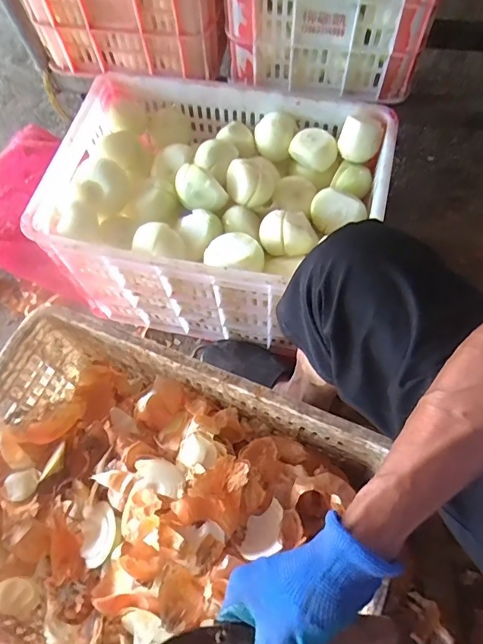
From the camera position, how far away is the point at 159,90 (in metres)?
0.68

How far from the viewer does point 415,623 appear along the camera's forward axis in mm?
635

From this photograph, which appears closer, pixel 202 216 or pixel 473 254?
pixel 202 216

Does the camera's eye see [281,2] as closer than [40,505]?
No

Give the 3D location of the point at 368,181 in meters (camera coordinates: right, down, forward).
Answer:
(0.186, -0.206, 0.657)

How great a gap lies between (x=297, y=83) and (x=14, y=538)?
0.75 m

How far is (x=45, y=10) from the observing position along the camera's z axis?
659 mm

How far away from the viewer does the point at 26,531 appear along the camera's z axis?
0.52 metres

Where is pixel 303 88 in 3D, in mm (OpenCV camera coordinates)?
(99, -373, 719)

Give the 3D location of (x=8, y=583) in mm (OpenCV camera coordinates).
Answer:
(-260, 292, 503)

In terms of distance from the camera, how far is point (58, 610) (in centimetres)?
46.3

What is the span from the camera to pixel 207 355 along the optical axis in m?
0.76

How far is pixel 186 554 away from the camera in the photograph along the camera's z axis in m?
0.45

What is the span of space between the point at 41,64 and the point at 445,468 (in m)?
0.83

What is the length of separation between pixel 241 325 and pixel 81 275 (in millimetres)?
260

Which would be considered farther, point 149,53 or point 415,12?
point 149,53

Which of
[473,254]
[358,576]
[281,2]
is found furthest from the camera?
[473,254]

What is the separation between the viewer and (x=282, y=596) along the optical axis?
0.30 m

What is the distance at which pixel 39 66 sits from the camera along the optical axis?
75.4 centimetres

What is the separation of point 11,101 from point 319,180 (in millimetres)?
678

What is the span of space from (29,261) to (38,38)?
36.8 cm

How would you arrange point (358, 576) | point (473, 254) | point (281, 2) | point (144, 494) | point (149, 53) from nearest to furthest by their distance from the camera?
1. point (358, 576)
2. point (144, 494)
3. point (281, 2)
4. point (149, 53)
5. point (473, 254)

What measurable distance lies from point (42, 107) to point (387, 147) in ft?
2.37
